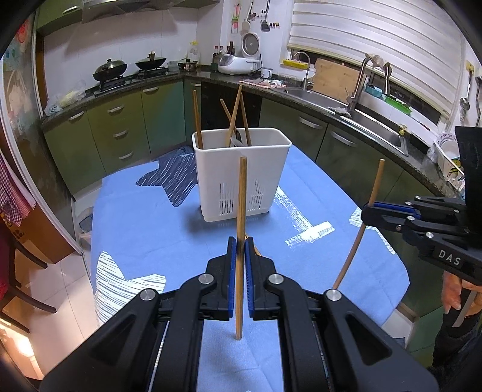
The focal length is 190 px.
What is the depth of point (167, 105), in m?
1.400
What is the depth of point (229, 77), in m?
1.139
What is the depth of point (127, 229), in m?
0.312
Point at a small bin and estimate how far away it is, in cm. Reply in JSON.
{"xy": [216, 162], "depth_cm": 24.8}
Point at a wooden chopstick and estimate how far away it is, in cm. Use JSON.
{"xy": [240, 331], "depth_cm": 18.9}
